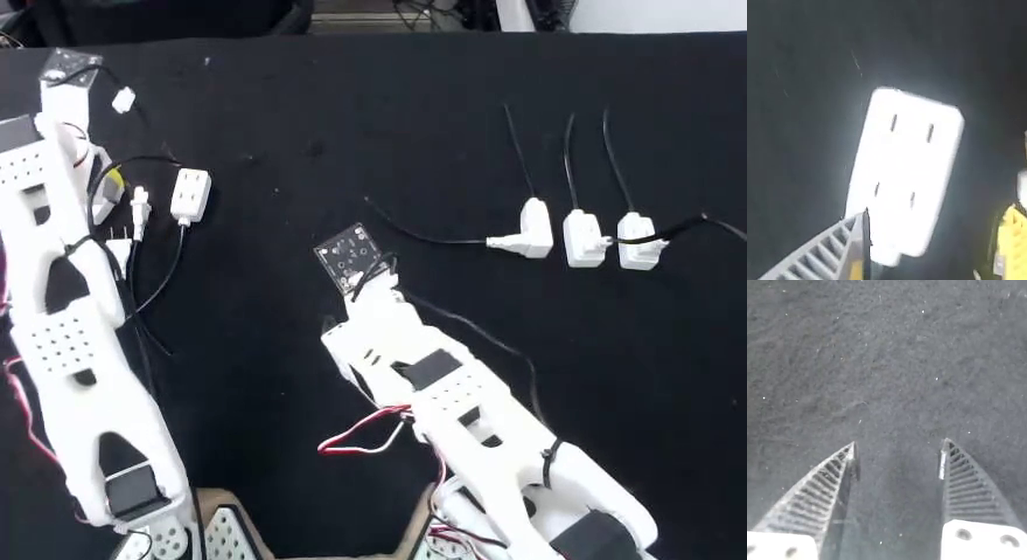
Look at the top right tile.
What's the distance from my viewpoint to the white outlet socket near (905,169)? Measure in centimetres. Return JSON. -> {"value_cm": 15.0}
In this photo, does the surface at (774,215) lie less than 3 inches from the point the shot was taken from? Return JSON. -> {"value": false}
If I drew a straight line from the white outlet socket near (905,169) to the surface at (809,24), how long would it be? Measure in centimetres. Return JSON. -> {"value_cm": 5.9}
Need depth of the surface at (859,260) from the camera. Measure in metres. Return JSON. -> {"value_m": 0.116}
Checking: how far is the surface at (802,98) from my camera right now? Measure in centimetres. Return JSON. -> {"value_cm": 16.0}
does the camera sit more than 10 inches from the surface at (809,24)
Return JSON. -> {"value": false}
